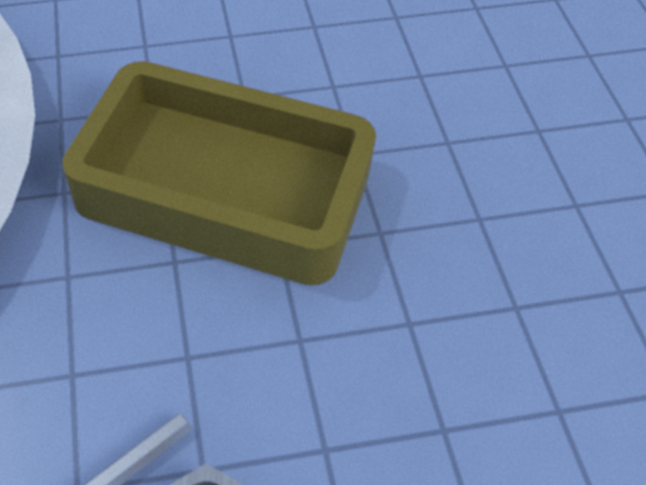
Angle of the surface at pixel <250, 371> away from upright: 90 deg
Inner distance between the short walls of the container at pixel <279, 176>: 8.2 cm
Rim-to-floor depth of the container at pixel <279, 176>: 1.5 cm
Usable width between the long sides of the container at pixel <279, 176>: 4.5 cm
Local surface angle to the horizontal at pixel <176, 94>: 90 deg
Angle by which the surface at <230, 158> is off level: 0 deg
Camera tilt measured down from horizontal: 56 deg
